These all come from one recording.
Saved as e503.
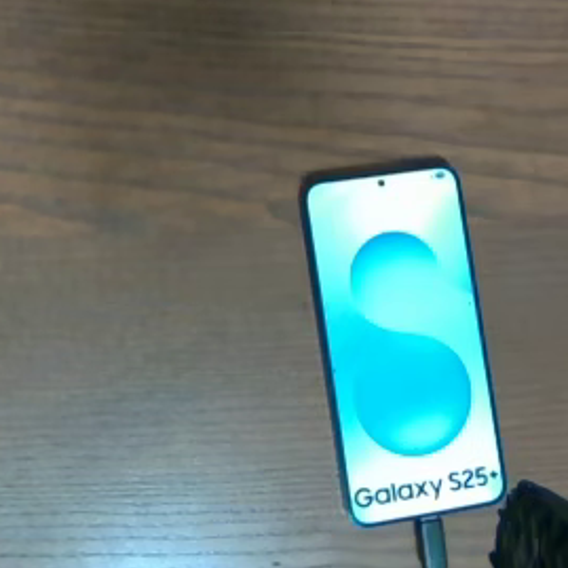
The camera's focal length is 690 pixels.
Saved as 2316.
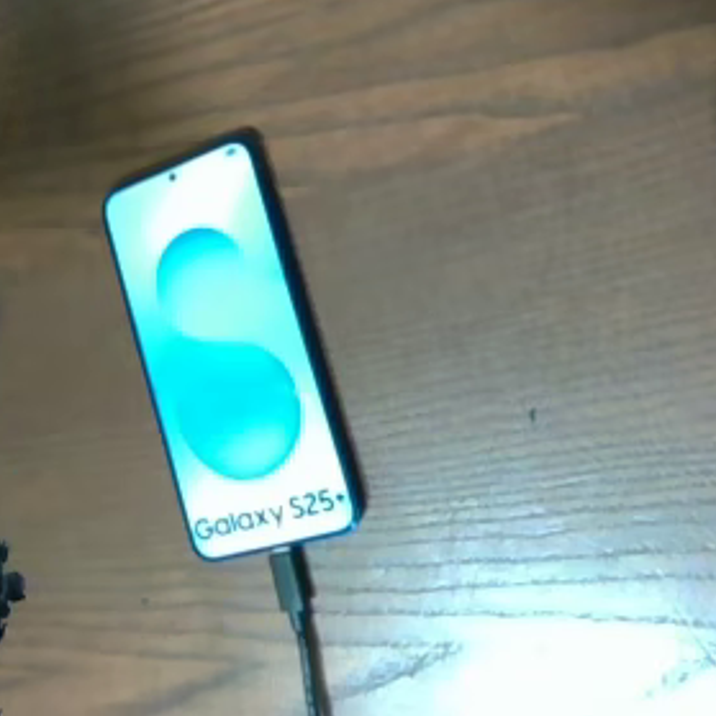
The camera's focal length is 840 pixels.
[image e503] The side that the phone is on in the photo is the right.
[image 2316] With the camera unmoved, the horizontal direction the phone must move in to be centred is right.
